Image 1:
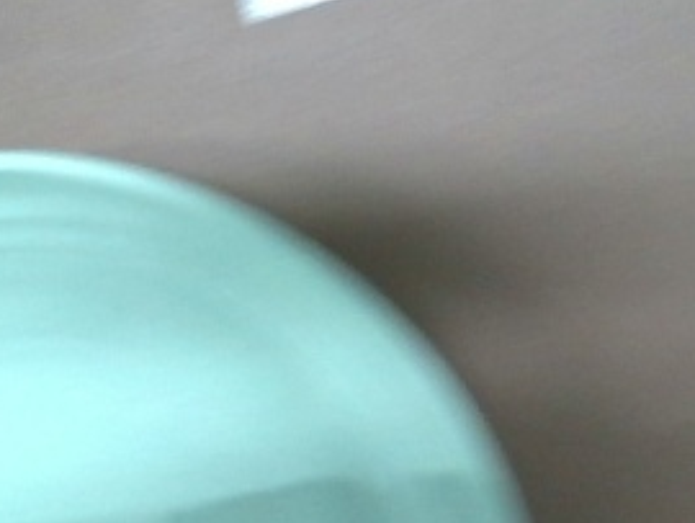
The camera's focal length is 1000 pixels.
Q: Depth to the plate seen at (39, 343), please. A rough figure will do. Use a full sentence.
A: The camera sees the plate seen at (39, 343) at a depth of 20 centimetres.
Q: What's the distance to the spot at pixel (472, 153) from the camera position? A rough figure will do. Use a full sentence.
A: Relative to the camera, the spot at pixel (472, 153) sits at a depth of 20 centimetres.
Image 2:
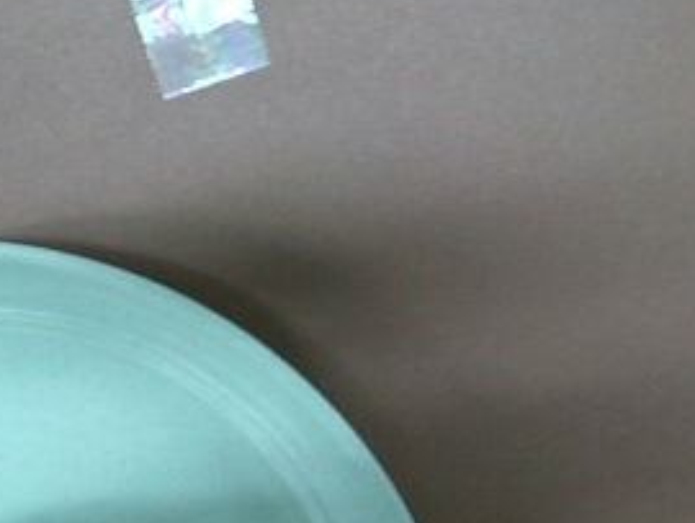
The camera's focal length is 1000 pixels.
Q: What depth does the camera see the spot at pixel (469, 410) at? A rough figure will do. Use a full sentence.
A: From the lens, the spot at pixel (469, 410) is about 22 centimetres away.
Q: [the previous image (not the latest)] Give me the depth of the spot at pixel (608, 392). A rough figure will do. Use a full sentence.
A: Seen from the camera, the spot at pixel (608, 392) lies at a depth of 21 centimetres.
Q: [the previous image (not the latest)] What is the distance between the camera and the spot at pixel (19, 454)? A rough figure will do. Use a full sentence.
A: The spot at pixel (19, 454) has a depth from the camera of 21 centimetres.
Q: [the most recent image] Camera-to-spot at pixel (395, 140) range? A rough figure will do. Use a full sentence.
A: The range from the camera to the spot at pixel (395, 140) is 21 centimetres.
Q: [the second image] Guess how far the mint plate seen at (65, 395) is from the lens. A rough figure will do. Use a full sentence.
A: Looking through the camera, the mint plate seen at (65, 395) is about 21 centimetres away.
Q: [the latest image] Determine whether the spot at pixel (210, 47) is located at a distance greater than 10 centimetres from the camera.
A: yep
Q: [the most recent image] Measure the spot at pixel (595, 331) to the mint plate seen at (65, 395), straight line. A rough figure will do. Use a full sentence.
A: Between the spot at pixel (595, 331) and the mint plate seen at (65, 395), the distance is 12 centimetres.
